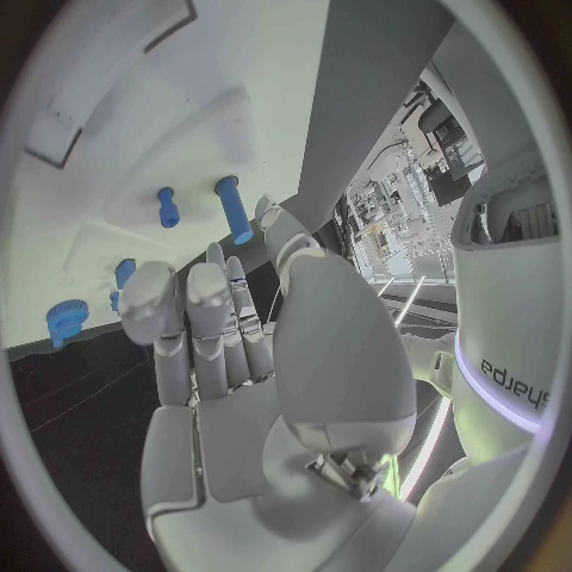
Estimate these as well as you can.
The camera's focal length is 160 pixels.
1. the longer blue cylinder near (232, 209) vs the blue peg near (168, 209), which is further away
The longer blue cylinder sits farther back.
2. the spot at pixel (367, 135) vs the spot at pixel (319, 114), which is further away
The spot at pixel (367, 135) sits farther back.
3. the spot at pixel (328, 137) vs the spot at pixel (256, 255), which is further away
The spot at pixel (256, 255) sits farther back.
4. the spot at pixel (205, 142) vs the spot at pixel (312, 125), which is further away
The spot at pixel (312, 125) sits farther back.
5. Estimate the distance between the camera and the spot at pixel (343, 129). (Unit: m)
0.136 metres from the camera.
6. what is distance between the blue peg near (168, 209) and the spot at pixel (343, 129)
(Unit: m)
Approximately 0.180 metres.
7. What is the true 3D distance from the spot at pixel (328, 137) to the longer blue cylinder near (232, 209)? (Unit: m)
Estimated: 0.122 metres.
